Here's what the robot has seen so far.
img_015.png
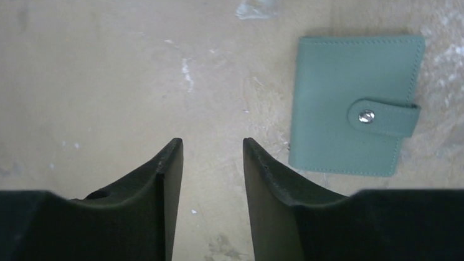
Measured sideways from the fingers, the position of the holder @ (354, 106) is 3.9 inches to the right.
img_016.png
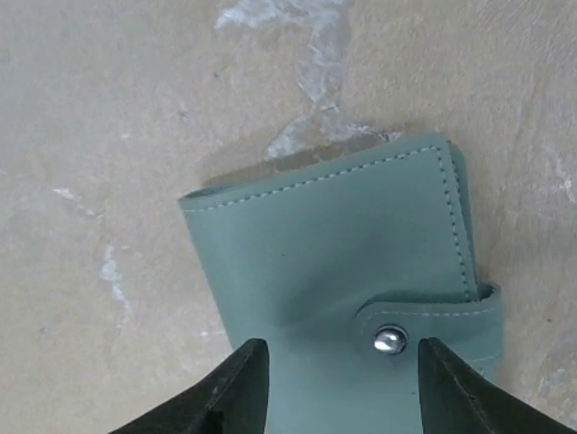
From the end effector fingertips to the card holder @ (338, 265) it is 0.9 inches.
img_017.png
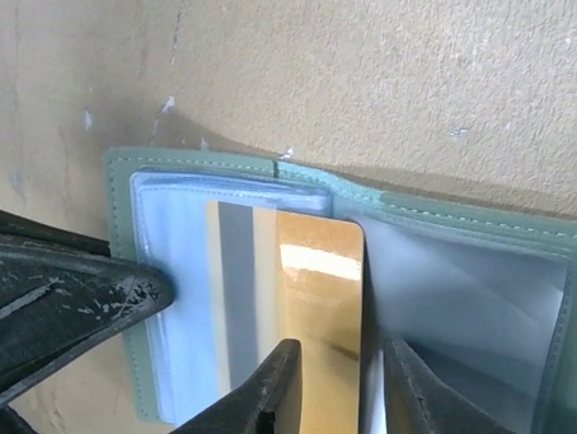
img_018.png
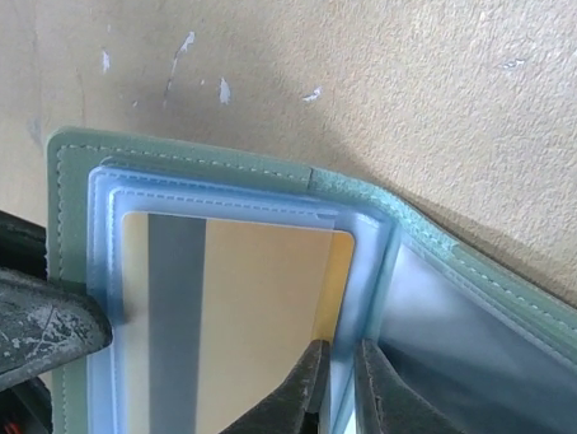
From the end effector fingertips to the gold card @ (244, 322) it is 1.1 inches.
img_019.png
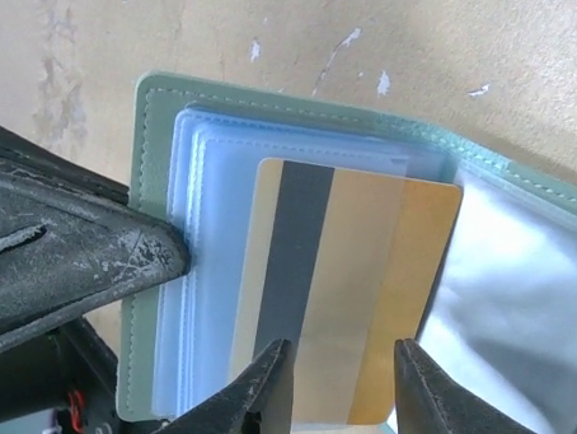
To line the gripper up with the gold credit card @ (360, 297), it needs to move 0.2 inches to the right.
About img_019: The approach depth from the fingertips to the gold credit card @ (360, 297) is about 0.6 inches.
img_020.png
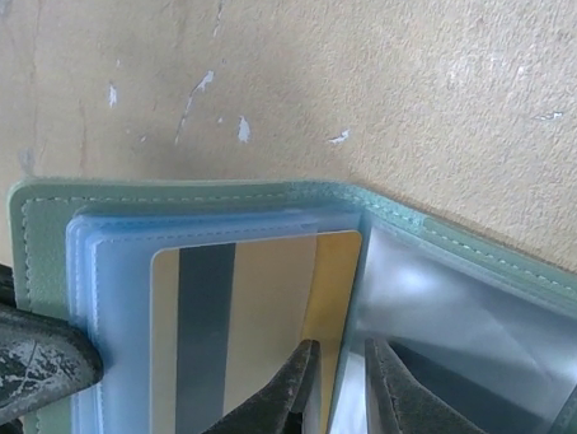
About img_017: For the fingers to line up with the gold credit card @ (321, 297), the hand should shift 0.2 inches to the left.
